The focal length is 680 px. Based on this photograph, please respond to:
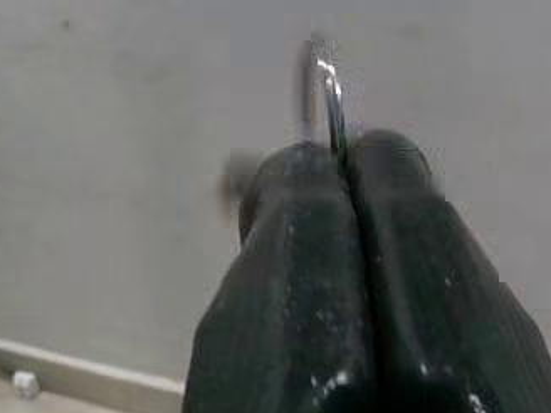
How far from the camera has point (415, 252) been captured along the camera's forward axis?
66mm

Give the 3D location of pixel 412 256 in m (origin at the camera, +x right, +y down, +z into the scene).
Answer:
(0.013, 0.005, 0.066)

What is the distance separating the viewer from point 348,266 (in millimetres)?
67

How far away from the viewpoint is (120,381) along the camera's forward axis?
41.99 inches

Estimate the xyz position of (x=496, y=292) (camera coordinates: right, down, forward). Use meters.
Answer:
(0.021, 0.008, 0.064)

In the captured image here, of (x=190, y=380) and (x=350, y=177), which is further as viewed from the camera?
(x=350, y=177)

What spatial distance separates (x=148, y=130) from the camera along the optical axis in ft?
2.71

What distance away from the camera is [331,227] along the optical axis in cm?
7.1

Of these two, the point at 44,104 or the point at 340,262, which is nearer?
the point at 340,262

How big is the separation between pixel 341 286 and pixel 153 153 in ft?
2.60

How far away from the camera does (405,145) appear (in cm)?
8.9

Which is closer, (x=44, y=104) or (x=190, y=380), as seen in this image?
(x=190, y=380)

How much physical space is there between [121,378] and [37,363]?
0.514 ft

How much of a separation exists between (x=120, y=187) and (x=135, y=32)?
0.21 meters

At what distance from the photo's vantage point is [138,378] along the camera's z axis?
1051 mm

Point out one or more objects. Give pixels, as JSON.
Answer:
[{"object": "key ring", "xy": [335, 111]}]

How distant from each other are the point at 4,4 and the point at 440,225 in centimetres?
84.8

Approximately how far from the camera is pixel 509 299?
6.5 cm
